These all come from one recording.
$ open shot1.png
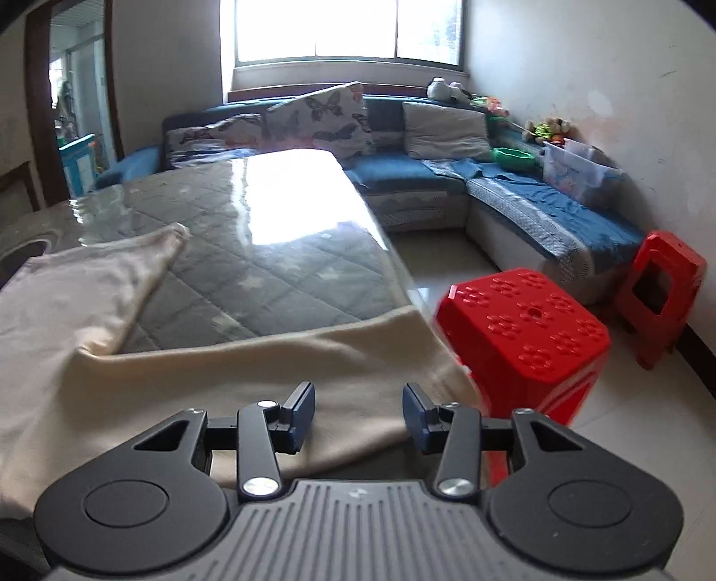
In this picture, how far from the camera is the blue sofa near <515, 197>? Around 4.4 ft.
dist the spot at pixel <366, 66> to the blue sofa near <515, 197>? Around 6.1 ft.
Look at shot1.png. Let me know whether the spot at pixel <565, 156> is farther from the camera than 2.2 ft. Yes.
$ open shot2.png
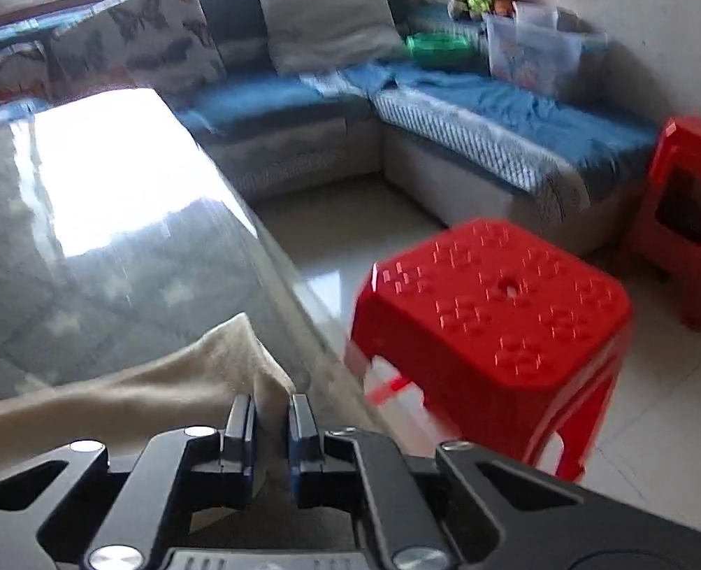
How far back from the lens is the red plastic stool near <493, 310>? Around 1.9 ft.
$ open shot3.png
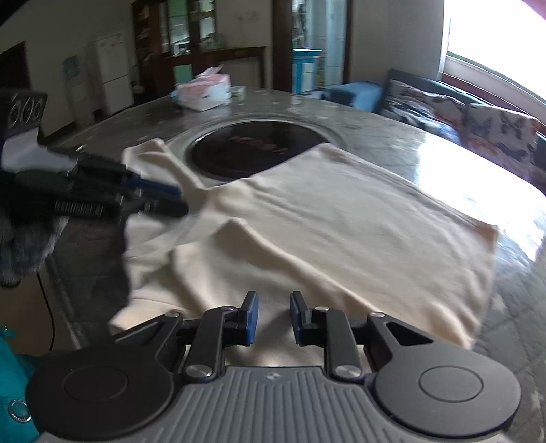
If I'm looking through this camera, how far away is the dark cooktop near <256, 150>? Around 1.2 ft.
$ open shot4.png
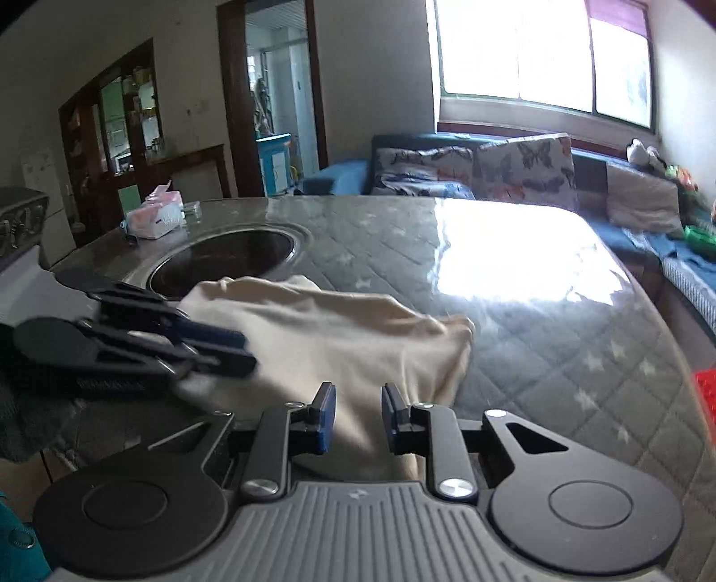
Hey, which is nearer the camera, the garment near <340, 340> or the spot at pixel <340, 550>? The spot at pixel <340, 550>.
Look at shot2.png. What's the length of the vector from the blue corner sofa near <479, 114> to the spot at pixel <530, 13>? Around 1.8 ft.
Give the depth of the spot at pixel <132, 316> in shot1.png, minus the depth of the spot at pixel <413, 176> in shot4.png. -5.3 ft.
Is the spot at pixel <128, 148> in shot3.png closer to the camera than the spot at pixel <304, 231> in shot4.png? Yes.
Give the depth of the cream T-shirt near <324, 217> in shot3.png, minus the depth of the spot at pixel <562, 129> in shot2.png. -3.7 ft.
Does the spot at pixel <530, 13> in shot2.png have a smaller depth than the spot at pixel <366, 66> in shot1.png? Yes.
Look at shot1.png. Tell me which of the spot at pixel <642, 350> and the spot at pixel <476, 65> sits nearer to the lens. The spot at pixel <642, 350>.
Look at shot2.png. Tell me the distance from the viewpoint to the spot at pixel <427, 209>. Around 5.5 ft.
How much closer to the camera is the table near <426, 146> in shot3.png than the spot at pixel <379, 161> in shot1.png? 4.4 ft.
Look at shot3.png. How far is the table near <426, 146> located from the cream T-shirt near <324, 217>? Around 1.1 ft.
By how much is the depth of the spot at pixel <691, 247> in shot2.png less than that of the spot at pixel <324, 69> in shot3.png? 7.8 ft.
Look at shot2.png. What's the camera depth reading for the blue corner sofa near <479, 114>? Around 4.8 ft.
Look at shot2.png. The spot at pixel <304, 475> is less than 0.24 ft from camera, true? No.
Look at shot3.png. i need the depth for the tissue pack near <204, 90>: Around 1.7 ft.
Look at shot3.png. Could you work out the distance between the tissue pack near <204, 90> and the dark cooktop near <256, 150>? Around 1.0 ft.
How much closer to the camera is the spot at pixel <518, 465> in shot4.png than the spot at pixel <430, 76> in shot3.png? 4.4 ft.
